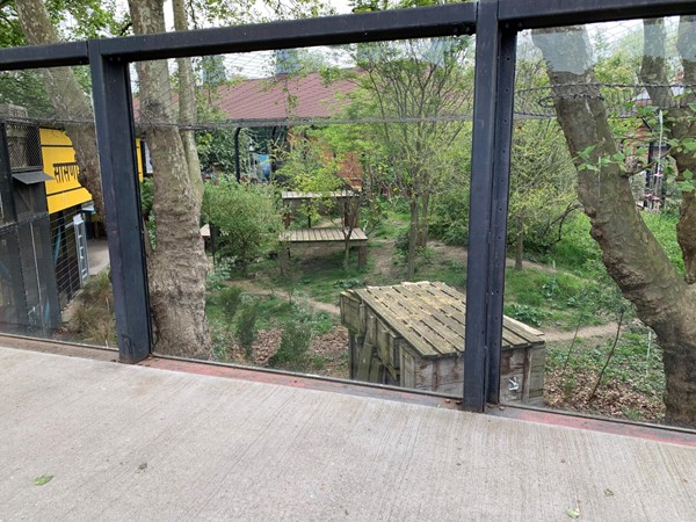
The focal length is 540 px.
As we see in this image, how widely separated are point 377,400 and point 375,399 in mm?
14

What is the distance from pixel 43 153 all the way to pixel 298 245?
451 centimetres

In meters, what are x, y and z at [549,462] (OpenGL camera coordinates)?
(0.67, -0.67, -1.82)

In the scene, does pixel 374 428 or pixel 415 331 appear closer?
pixel 374 428

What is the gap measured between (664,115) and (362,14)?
2097 mm

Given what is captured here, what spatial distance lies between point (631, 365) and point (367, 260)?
4.35 meters

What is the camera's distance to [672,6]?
1.70 m

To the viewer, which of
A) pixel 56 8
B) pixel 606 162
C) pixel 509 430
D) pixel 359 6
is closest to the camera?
pixel 509 430

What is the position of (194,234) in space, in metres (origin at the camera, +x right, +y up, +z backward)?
(-1.64, 0.28, -5.80)

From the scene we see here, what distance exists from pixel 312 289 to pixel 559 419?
572cm

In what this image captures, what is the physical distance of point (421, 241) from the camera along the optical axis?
762 centimetres

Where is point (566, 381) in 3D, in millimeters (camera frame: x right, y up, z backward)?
(2034, -1117, -5062)

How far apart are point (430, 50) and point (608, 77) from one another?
2.68 m

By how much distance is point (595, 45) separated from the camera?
103 inches

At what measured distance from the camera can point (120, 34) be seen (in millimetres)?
11320

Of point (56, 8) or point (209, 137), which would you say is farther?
point (56, 8)

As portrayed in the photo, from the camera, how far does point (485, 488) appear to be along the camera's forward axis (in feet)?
5.52

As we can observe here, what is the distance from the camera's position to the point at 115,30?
39.1 feet

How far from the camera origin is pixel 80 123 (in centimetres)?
549

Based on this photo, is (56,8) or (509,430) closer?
(509,430)

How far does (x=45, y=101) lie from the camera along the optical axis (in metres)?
5.84

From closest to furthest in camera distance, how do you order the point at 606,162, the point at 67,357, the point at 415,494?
the point at 415,494 < the point at 67,357 < the point at 606,162

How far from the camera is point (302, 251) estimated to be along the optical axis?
9250mm
